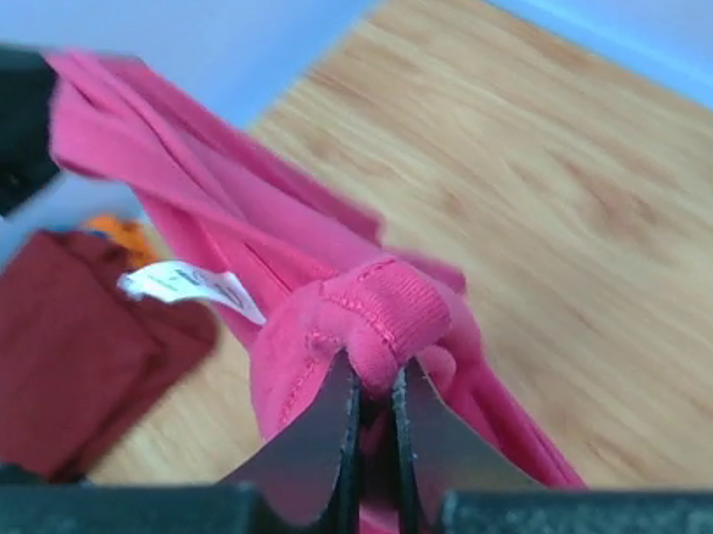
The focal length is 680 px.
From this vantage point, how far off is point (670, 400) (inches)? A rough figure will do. 22 in.
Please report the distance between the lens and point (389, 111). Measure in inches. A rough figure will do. 32 in.
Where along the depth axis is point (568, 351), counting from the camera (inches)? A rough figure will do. 24 in.
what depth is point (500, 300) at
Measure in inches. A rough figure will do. 26 in.
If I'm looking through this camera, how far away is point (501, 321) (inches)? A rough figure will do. 25 in.
